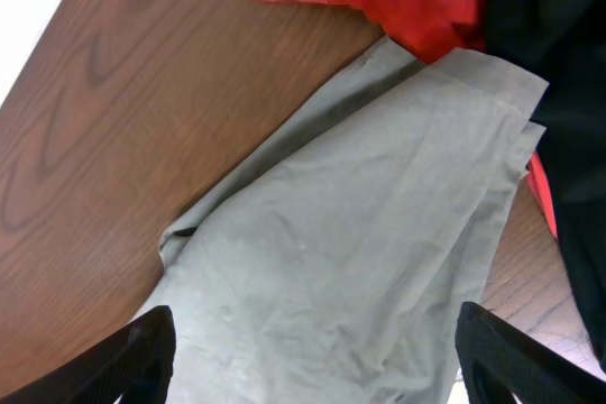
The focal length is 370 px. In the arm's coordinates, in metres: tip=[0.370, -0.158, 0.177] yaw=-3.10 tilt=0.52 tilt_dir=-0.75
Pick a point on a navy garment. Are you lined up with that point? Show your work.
Navy garment: pixel (597, 45)
Where the gripper would land: (406, 234)
Gap right in the image ≈ 0.095 m
Gap up in the image ≈ 0.106 m
Image right, in the arm's axes = (cos(yaw), sin(yaw)) = (cos(-3.10), sin(-3.10)) = (-0.999, -0.042)
Image up, in the arm's axes = (-sin(yaw), cos(yaw)) = (0.042, -0.999)
Move = gap right × image right + gap up × image up = 0.095 × (-0.999, -0.042) + 0.106 × (0.042, -0.999) = (-0.090, -0.110) m
New position = tip + move = (0.370, -0.158) + (-0.090, -0.110) = (0.280, -0.268) m
Distance to move = √((-0.090)² + (-0.110)²) = 0.142 m
Lined up (within 0.02 m)? 0.142 ≥ 0.02, so no
